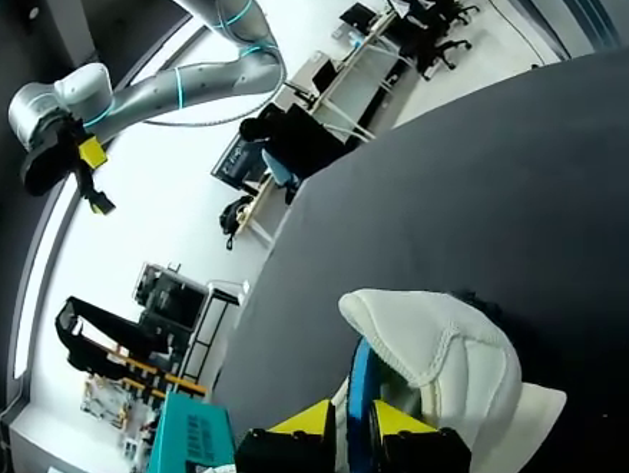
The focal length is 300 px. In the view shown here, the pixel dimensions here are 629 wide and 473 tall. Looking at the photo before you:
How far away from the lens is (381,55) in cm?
366.8

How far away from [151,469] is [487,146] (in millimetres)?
899

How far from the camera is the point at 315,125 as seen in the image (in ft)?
7.264

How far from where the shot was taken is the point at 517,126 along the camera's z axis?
0.792 feet

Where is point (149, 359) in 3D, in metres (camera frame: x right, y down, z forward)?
(-1.355, 0.903, 2.025)

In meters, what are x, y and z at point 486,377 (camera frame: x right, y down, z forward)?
(0.061, 0.049, 0.087)

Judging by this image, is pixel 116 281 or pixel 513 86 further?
pixel 116 281

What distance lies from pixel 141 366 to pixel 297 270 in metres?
2.124

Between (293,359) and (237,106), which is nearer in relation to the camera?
(293,359)

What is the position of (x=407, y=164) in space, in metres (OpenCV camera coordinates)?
(0.128, -0.106, 0.407)

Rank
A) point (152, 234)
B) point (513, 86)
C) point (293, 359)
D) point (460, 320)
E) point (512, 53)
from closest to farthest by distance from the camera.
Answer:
point (460, 320), point (513, 86), point (293, 359), point (512, 53), point (152, 234)

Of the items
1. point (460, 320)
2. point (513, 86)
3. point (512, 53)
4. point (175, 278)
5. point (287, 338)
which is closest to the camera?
point (460, 320)

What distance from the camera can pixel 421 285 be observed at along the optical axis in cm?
25.6

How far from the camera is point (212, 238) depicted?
2926 millimetres

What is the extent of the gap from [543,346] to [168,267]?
305.9 cm

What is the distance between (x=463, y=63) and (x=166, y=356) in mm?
3722

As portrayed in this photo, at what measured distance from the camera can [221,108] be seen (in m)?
2.958

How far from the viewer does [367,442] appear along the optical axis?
9.0 centimetres

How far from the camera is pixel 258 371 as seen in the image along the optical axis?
1.643ft

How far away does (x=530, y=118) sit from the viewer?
9.02 inches

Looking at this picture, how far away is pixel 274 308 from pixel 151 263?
7.825 feet

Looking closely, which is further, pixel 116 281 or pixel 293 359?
pixel 116 281

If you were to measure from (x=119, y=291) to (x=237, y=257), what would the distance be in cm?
129.1
